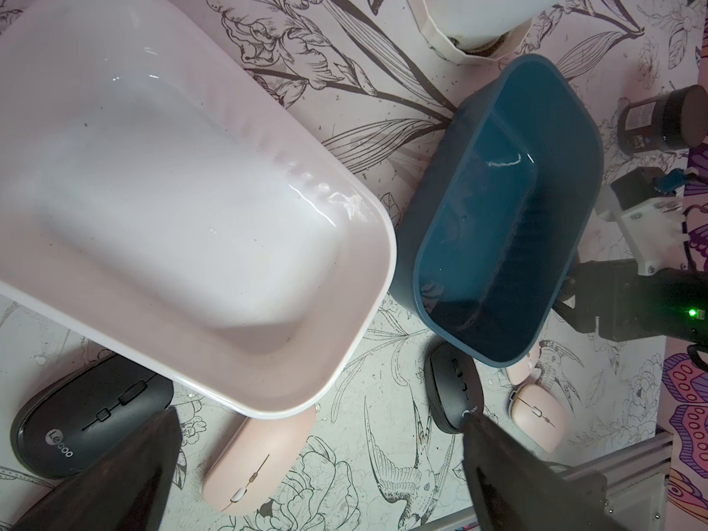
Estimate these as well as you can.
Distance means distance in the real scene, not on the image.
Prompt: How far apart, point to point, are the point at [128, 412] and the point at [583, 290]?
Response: roughly 16.5 inches

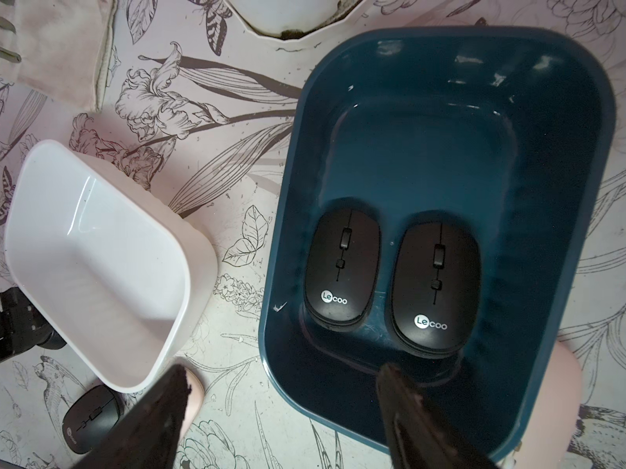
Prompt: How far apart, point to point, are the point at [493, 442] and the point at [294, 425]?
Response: roughly 6.7 inches

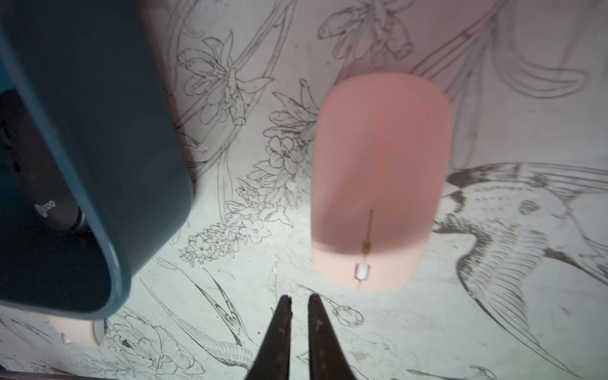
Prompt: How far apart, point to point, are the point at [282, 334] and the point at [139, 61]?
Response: roughly 5.1 inches

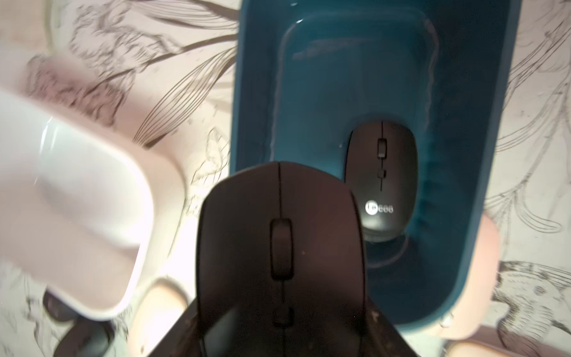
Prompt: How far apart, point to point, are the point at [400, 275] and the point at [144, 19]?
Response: roughly 14.1 inches

